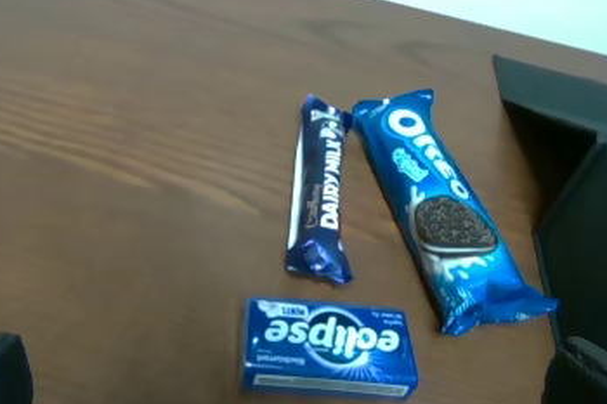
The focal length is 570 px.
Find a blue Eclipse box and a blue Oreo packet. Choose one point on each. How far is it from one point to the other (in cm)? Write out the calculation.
Blue Eclipse box: at (332, 349), depth ≈ 24.6 cm
Blue Oreo packet: at (481, 293), depth ≈ 27.0 cm
Difference in the image plane ≈ 7.6 cm
Depth difference = 27.0 − 24.6 = 2.4 cm
Straight-line distance = √(difference in the image plane² + depth difference²) = √(7.6² + 2.4²) = 8.0 cm
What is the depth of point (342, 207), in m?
0.348
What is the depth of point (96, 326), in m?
0.257
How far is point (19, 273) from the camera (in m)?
0.270
